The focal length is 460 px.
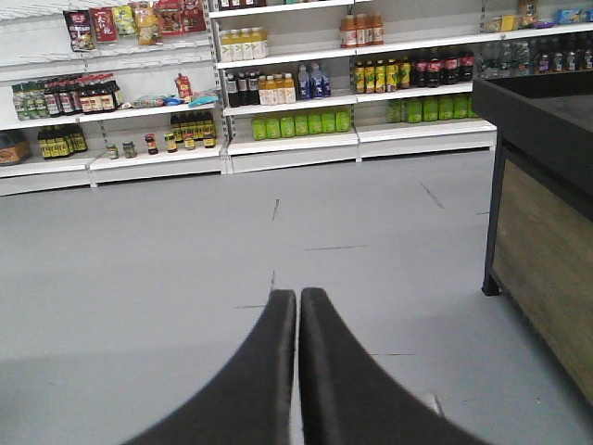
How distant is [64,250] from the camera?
2.268 m

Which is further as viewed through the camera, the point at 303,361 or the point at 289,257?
the point at 289,257

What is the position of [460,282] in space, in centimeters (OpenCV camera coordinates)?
(61.2, 27.4, 171.2)

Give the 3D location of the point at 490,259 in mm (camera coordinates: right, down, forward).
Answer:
(665, 172, 1570)

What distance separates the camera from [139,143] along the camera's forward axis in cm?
337.1

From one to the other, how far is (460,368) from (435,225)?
3.002 ft

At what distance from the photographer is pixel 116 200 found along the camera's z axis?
2839 millimetres

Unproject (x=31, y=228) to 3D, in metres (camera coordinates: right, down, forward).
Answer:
(-1.460, 0.110, 2.568)

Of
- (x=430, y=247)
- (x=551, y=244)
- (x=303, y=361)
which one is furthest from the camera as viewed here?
(x=430, y=247)

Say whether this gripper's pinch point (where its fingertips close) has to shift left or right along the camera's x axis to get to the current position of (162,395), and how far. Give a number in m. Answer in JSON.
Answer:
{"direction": "left", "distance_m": 0.383}

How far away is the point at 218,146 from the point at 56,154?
1148 mm

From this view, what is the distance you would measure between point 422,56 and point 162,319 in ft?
7.842

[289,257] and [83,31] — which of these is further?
[83,31]

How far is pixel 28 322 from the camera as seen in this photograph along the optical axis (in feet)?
5.679

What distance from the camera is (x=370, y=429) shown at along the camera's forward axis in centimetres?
6.1

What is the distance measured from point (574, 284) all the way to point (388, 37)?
8.074 ft

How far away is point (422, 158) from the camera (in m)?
3.032

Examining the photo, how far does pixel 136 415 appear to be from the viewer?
4.188 feet

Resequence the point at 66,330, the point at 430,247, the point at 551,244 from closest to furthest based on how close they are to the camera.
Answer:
1. the point at 551,244
2. the point at 66,330
3. the point at 430,247

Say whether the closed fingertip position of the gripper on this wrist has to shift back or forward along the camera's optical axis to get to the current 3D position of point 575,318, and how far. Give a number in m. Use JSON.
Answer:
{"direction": "forward", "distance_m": 0.960}

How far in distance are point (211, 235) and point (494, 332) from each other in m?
1.346

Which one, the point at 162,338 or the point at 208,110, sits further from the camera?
the point at 208,110

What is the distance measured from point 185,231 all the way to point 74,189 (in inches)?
48.89

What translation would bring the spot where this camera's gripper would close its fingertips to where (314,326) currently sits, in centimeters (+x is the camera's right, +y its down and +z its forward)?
(0.4, -0.6, -2.5)

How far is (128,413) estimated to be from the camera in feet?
4.230

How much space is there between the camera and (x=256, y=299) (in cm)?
172.9

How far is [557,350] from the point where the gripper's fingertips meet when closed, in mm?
1290
